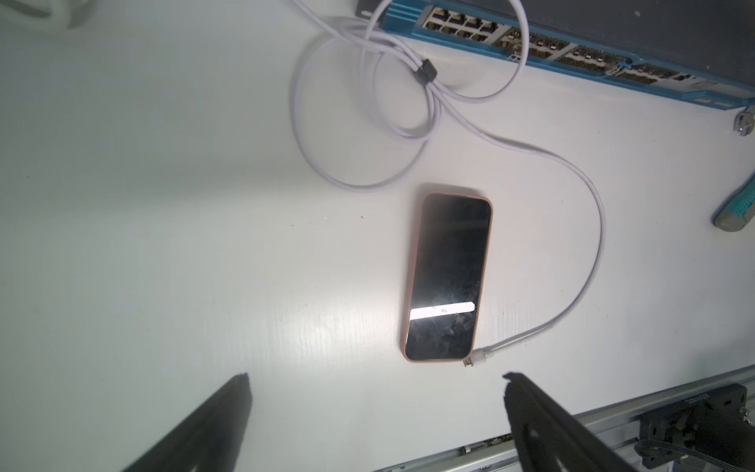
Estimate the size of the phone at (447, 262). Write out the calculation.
Actual size ≈ 14.8 cm
Edges: (433, 360), (457, 194)
Size in the image = √((457 - 433)² + (360 - 194)²) = 168 px
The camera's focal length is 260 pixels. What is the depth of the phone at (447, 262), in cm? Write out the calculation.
Depth = focal length × actual size / size in the image = 260 × 14.8 / 168 = 22.9 cm
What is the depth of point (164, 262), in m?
0.195
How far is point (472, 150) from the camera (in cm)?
24.7
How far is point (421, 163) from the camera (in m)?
0.236
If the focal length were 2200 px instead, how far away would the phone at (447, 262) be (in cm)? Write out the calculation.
Depth = focal length × actual size / size in the image = 2200 × 14.8 / 168 = 193.8 cm
